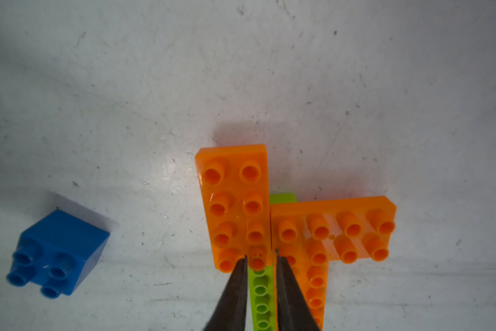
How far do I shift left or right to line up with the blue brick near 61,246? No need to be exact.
11 cm to the left.
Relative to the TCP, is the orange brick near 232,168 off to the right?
no
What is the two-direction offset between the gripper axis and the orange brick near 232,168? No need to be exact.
2 cm to the left, then 5 cm up.
